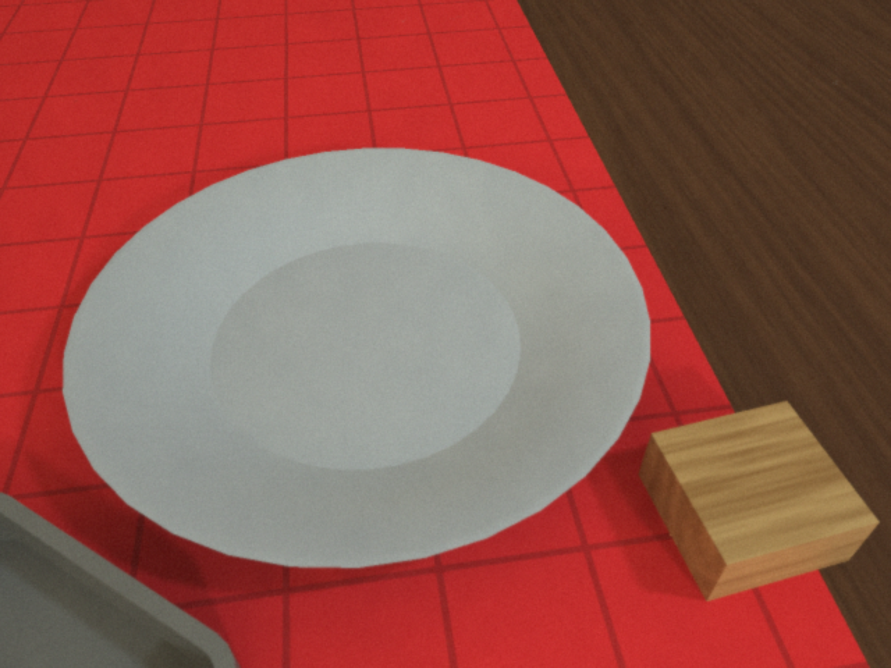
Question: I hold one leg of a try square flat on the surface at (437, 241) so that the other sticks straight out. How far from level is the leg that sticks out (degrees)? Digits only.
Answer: 68

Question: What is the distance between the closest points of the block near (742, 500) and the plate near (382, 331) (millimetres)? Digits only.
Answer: 8

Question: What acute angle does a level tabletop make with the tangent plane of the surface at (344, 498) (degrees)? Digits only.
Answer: 24

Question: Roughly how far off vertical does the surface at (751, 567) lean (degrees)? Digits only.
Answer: 0

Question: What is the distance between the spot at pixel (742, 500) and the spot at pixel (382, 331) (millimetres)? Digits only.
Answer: 138

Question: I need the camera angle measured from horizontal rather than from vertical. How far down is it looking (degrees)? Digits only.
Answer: 46

